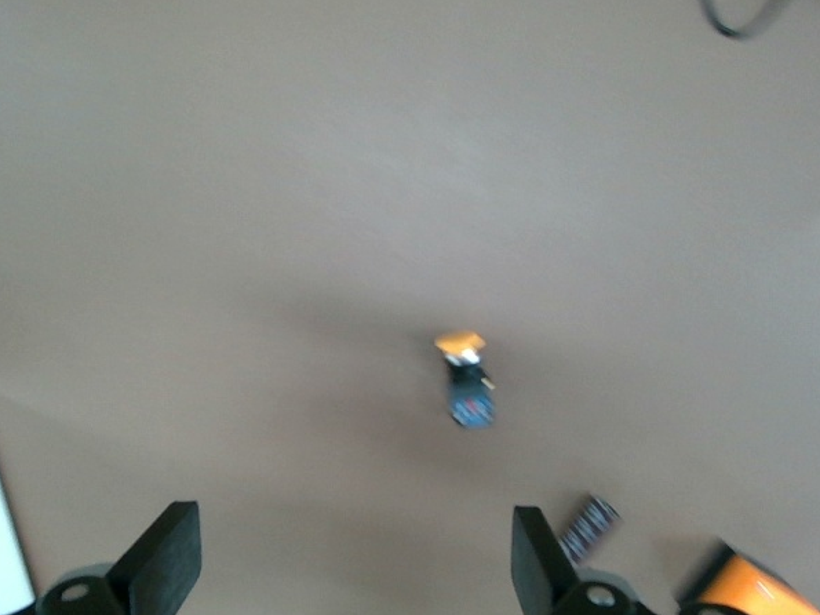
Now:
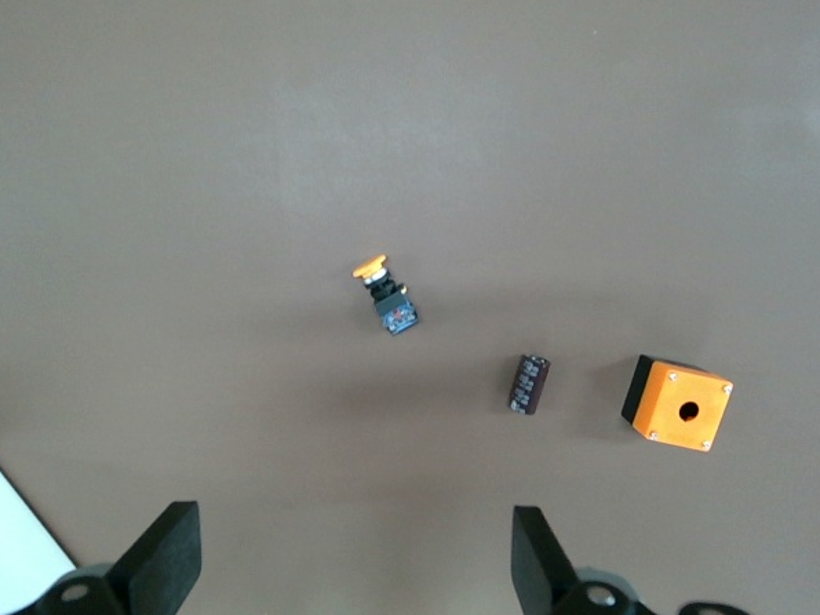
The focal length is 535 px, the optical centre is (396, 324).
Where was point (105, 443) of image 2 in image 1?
[99, 425]
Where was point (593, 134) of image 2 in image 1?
[756, 283]
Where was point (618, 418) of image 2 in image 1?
[667, 598]
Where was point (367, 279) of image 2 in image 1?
[450, 355]
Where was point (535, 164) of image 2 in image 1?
[679, 294]
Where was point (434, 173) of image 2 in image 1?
[566, 265]
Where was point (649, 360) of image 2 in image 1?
[728, 550]
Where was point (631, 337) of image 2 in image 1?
[715, 515]
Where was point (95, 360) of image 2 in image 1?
[122, 334]
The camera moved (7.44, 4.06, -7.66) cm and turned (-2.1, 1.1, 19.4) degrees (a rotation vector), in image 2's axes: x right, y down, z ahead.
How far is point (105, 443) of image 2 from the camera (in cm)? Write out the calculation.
Match in image 1: (99, 425)
Lens distortion: small
With the camera's turn undone = (99, 425) rotated by (2.1, -1.1, -19.4) degrees = (136, 501)
Disparity in y = 501 - 443 = 58 px
Pixels from centre = 501 - 324 = 177 px
Depth = (focal length * move down - pixels from centre * move ahead) / disparity = (535 * 4.06 - 177 * (-7.66)) / 58 = (2172.1 - (-1355.82)) / 58 = 3527.92 / 58 = 60.8 cm
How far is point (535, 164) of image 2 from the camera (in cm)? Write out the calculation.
Match in image 1: (679, 294)
Lens distortion: small
With the camera's turn undone = (679, 294) rotated by (2.1, -1.1, -19.4) degrees = (639, 185)
Disparity in x = 639 - 535 = 104 px
Pixels from centre = 639 - 396 = 243 px
Depth = (focal length * move right - pixels from centre * move ahead) / disparity = (535 * 7.44 - 243 * (-7.66)) / 104 = (3980.4 - (-1861.38)) / 104 = 5841.78 / 104 = 56.2 cm
